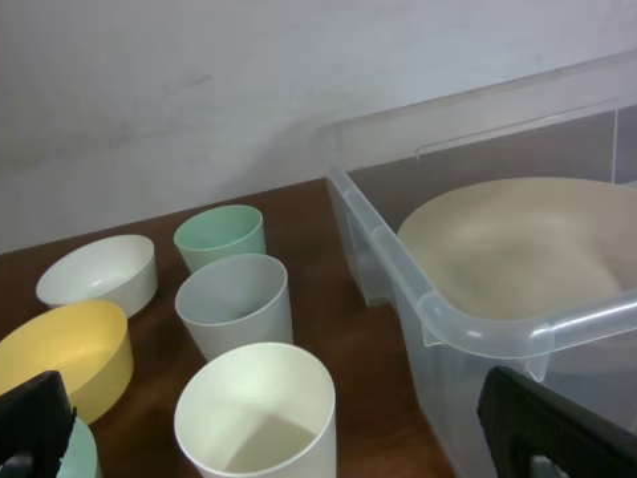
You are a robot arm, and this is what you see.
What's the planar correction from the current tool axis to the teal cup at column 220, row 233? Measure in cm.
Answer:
5.5 cm left and 9.8 cm down
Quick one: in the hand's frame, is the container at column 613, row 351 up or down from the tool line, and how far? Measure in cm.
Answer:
3.6 cm down
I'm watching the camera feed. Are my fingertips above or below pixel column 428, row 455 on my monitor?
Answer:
above
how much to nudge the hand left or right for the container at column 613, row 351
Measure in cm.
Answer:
12.6 cm right
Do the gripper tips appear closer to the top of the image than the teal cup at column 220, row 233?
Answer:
no
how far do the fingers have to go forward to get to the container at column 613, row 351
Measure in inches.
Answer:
2.2 in
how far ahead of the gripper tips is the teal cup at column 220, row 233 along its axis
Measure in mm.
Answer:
290 mm
